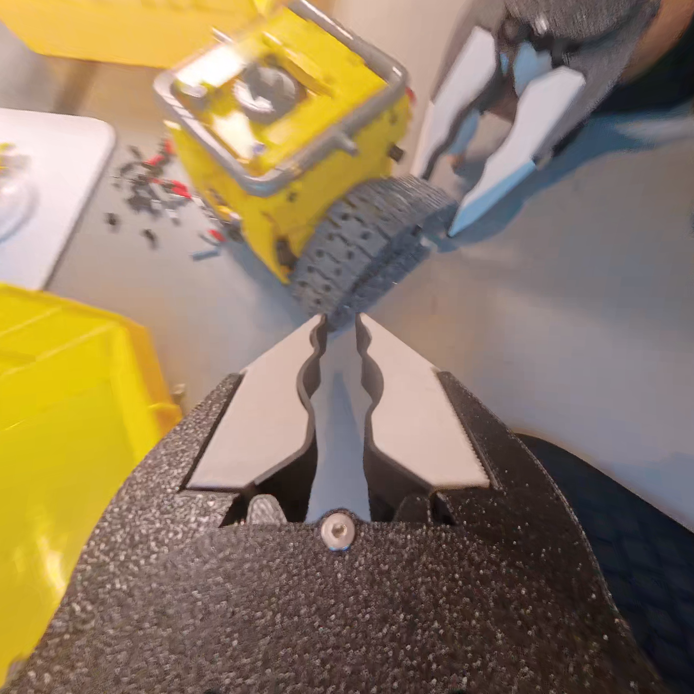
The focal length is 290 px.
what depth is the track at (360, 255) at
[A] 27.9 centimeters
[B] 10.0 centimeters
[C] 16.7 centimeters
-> [C] 16.7 centimeters
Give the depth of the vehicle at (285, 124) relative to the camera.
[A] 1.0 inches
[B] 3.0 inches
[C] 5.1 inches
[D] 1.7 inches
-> [C] 5.1 inches
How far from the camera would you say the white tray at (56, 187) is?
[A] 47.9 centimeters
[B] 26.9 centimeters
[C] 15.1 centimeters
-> [B] 26.9 centimeters
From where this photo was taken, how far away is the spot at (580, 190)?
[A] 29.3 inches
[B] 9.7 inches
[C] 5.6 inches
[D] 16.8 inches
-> [B] 9.7 inches
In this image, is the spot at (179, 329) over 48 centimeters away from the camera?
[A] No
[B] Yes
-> [A] No
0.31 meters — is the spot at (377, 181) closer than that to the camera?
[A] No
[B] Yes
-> [B] Yes
